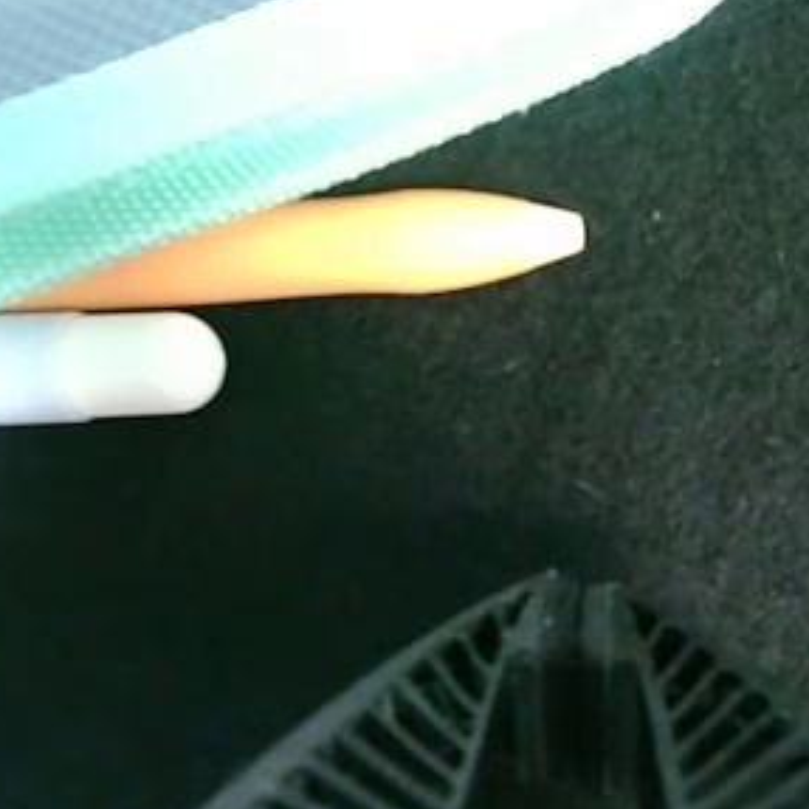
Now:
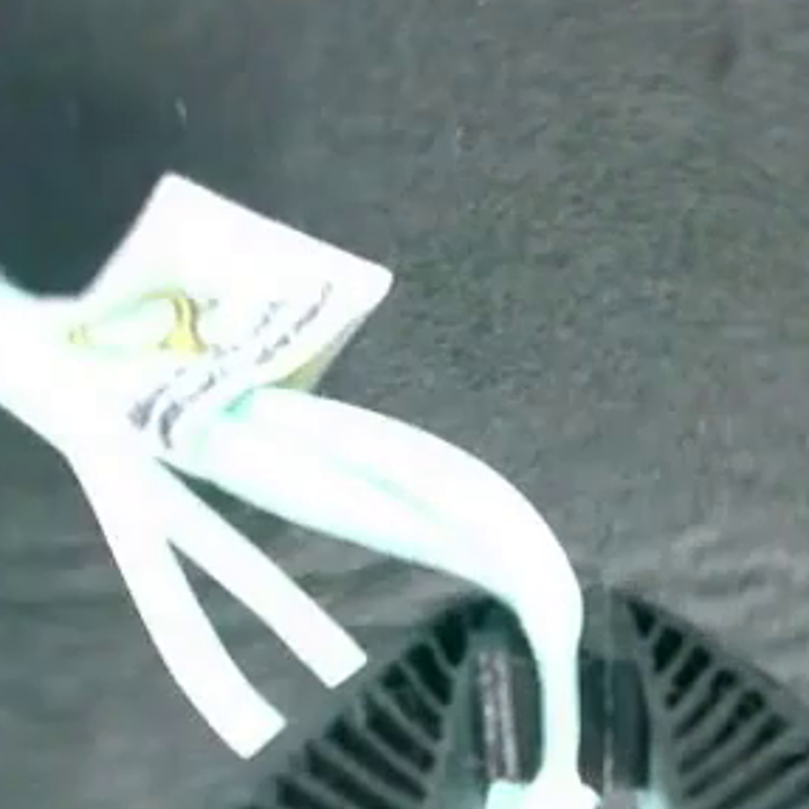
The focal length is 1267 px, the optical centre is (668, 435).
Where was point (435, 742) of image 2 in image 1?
on the gripper
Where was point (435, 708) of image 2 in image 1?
on the gripper
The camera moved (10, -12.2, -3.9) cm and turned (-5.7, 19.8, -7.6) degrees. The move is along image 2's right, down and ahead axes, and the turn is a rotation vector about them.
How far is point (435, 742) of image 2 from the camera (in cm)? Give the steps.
Match in image 1: it moves with the camera, so can't triangulate
Estimated depth ≈ 11.4 cm
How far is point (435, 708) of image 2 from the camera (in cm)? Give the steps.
Match in image 1: it moves with the camera, so can't triangulate
Estimated depth ≈ 11.7 cm
